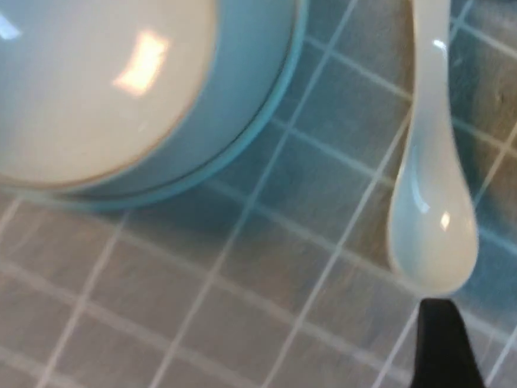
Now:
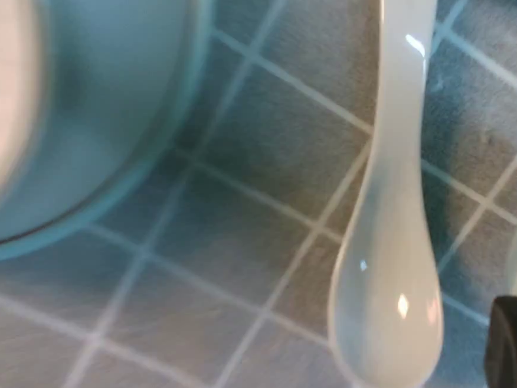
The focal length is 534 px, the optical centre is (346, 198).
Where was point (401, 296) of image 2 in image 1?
[443, 214]
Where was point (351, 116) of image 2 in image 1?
[397, 89]
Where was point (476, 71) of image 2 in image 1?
[485, 49]
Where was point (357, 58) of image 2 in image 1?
[398, 45]
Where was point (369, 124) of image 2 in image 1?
[410, 93]
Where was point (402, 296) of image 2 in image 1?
[444, 214]
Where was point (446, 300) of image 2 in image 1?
[482, 231]
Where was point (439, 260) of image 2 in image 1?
[473, 195]
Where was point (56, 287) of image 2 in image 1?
[185, 232]
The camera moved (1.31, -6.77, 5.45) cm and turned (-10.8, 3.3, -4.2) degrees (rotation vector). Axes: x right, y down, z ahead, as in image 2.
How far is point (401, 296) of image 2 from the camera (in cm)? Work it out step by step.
Match in image 1: (443, 214)
Lens distortion: small
Corrected for the turn = (443, 214) rotated by (10.8, -3.3, 4.2) degrees = (415, 119)
Disparity in y = 119 - 296 = -177 px
Pixels from centre = 119 - 198 = -79 px
Depth = (focal length · move down - pixels from centre · move ahead) / disparity = (534 · (-6.77) - (-79) · 5.45) / (-177) = (-3615.18 - (-430.55)) / (-177) = -3184.63 / (-177) = 18.0 cm
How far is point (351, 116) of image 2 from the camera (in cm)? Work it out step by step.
Match in image 1: (397, 89)
Lens distortion: small
Corrected for the turn = (397, 89) rotated by (10.8, -3.3, 4.2) degrees = (380, -17)
Disparity in y = -17 - 116 = -133 px
Pixels from centre = -17 - 198 = -215 px
Depth = (focal length · move down - pixels from centre · move ahead) / disparity = (534 · (-6.77) - (-215) · 5.45) / (-133) = (-3615.18 - (-1171.75)) / (-133) = -2443.43 / (-133) = 18.4 cm
